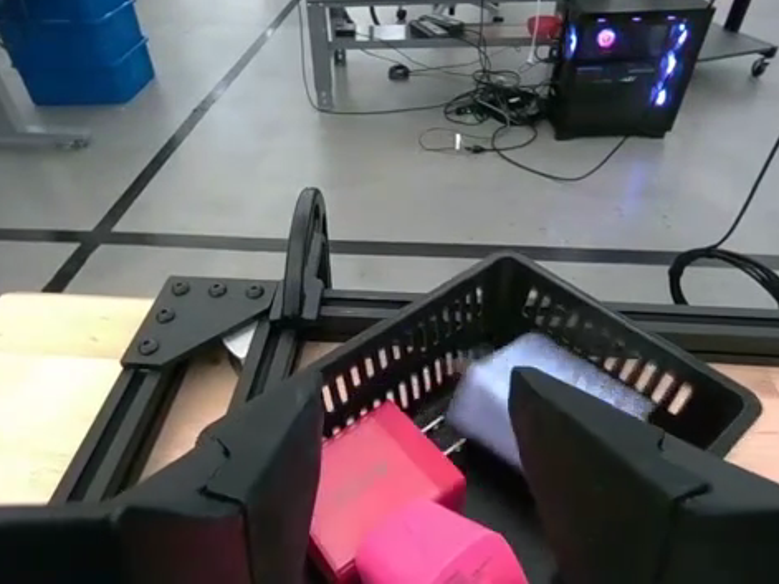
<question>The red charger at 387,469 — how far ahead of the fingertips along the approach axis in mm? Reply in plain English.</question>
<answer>Roughly 55 mm.</answer>
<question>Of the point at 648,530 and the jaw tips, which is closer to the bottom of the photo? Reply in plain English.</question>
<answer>The point at 648,530 is closer to the bottom edge than the jaw tips.</answer>
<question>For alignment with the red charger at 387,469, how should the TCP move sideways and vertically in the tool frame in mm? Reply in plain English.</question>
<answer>Move 2 mm left and 65 mm down.</answer>
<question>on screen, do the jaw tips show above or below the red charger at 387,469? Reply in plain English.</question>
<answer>The jaw tips appear above the red charger at 387,469 in the 2D image.</answer>
